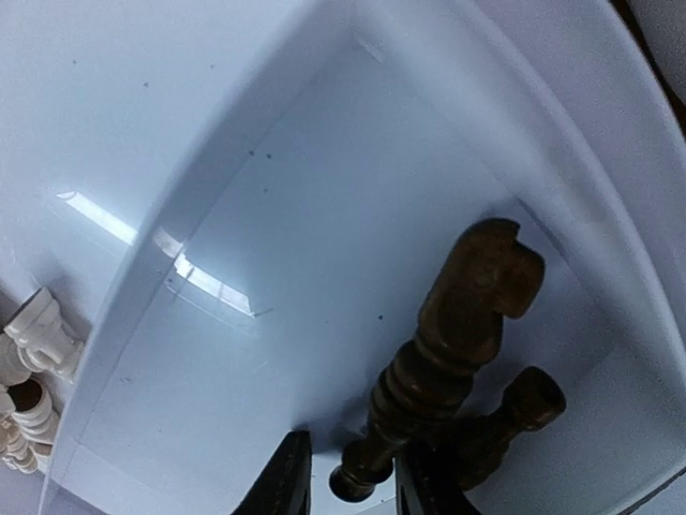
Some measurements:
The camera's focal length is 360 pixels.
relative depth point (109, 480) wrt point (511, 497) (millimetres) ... 41
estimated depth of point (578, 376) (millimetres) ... 78
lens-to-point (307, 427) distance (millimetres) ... 88
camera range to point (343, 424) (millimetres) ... 87
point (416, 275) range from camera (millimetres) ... 68
